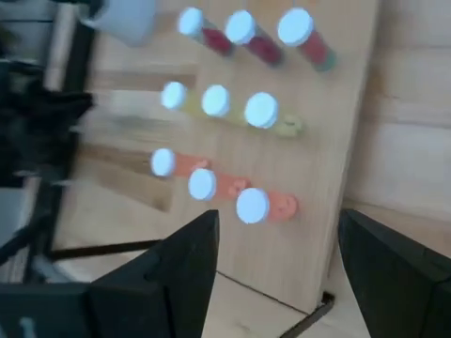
If the robot picked up the round white cap @ x=261, y=109, which way would it have to carry it in the image to reach the small bottle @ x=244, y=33, down or up?
=> up
Would you say the claw sits to the right of the small bottle? (yes/no)
=> yes
Is 7.2 cm of forward travel enough to carry the fingertips beyond the point where they line up with the small bottle? (yes/no)
=> no
